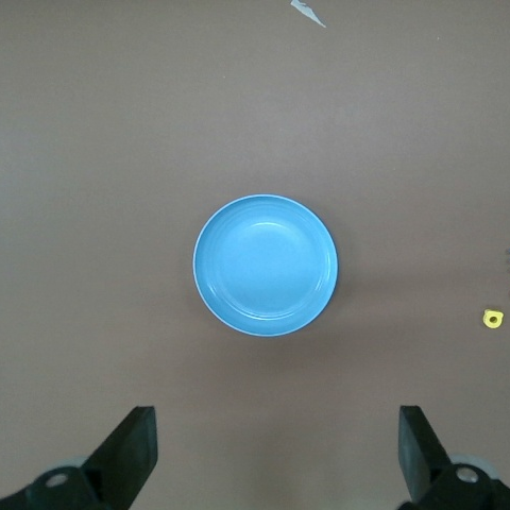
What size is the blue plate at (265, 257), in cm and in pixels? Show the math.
Physical size: about 19.7 cm
Opposite edges: (193, 265), (337, 265)
Size in the image = 337 - 193 = 144 px
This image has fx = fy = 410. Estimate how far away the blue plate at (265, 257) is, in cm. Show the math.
Depth = focal length * physical size / size in the image = 410 * 19.7 / 144 = 56.1 cm
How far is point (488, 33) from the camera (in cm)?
52.9
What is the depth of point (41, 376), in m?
0.623
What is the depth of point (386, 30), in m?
0.531
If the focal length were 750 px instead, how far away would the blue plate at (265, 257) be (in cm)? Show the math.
Depth = focal length * physical size / size in the image = 750 * 19.7 / 144 = 102.6 cm
